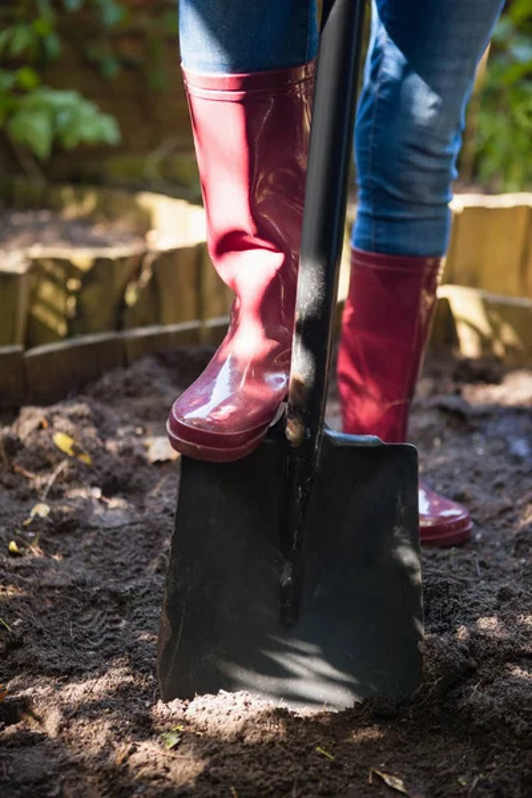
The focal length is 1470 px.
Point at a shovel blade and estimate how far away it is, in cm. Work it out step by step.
Position in the image: (337, 579)
Opposite edges: (161, 677), (416, 491)
Apparent size = √((416 − 161)² + (677 − 491)²) = 316 px
Actual size ≈ 28.9 cm
Depth = focal length × actual size / apparent size = 1470 × 28.9 / 316 = 134.4 cm
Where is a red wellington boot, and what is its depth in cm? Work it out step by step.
Position in the image: (248, 252)
Opposite edges: (232, 459), (260, 72)
Apparent size = √((260 − 232)² + (459 − 72)²) = 388 px
Actual size ≈ 36.2 cm
Depth = focal length × actual size / apparent size = 1470 × 36.2 / 388 = 137.1 cm
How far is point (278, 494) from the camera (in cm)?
135.0
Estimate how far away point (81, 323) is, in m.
2.032
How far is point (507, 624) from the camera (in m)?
1.396
